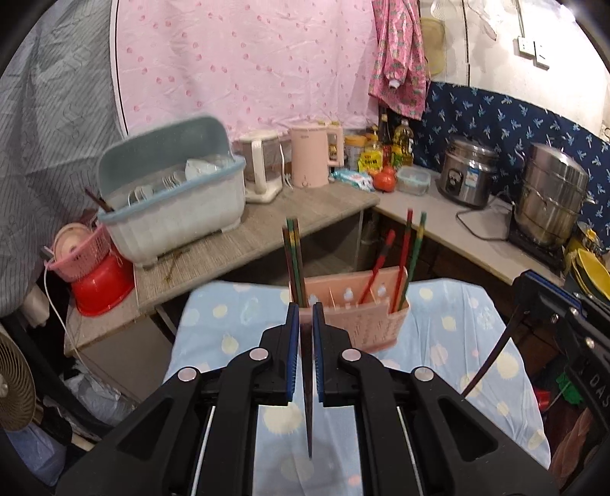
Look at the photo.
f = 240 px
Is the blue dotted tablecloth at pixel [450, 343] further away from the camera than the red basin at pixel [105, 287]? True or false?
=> False
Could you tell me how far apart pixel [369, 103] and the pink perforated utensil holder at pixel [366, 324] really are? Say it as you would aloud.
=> Forty-five inches
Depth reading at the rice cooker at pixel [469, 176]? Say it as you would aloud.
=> Twenty-eight inches
